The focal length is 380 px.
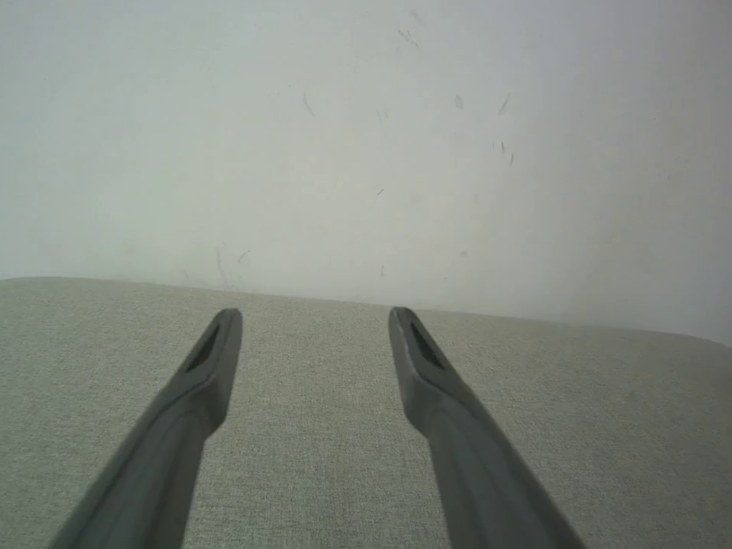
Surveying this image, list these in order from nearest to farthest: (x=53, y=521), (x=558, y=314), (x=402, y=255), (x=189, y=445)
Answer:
1. (x=189, y=445)
2. (x=53, y=521)
3. (x=402, y=255)
4. (x=558, y=314)

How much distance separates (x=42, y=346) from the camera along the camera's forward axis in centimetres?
30.6

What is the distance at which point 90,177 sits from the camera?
0.487m

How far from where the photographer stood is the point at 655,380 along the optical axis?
15.07 inches

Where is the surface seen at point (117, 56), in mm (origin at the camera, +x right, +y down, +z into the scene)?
(-308, -272, 427)

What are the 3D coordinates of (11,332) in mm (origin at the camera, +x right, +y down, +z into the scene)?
(-334, 55, 319)

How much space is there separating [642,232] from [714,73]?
23.6cm

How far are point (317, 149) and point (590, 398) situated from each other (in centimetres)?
41.5

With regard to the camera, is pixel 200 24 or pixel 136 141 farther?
pixel 136 141

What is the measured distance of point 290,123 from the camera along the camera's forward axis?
491 millimetres

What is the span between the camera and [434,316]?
0.462 metres

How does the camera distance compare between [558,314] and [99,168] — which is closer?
[99,168]

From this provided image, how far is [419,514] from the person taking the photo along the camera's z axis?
23.0 centimetres

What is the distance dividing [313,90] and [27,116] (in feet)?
1.249

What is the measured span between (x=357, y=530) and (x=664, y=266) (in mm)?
690

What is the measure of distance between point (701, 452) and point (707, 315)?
1.824ft

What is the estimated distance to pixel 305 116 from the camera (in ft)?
1.606

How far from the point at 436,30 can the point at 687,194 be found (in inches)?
18.34

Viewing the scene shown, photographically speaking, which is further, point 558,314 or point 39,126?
point 558,314

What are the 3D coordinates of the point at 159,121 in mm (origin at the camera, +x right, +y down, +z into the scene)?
(-273, -203, 468)

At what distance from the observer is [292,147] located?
0.505 meters

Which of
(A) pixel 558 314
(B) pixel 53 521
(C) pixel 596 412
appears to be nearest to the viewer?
(B) pixel 53 521

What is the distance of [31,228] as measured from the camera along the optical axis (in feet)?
1.661
